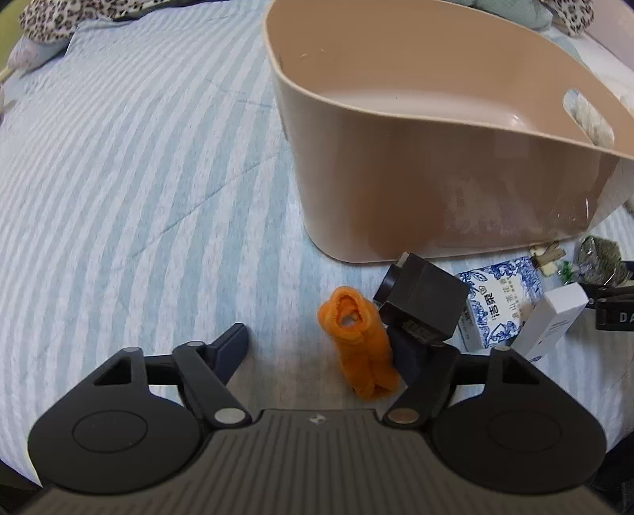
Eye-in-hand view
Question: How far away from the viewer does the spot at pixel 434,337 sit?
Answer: Approx. 13.3cm.

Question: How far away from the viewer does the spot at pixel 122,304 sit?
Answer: Approx. 15.9cm.

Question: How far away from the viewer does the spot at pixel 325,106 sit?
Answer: Approx. 7.8cm.

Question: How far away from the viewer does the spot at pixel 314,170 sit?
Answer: Approx. 11.1cm.

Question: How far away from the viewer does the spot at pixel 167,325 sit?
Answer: Approx. 15.5cm.

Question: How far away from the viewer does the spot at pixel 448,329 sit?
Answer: Approx. 12.8cm.

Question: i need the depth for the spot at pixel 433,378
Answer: Approx. 7.5cm.

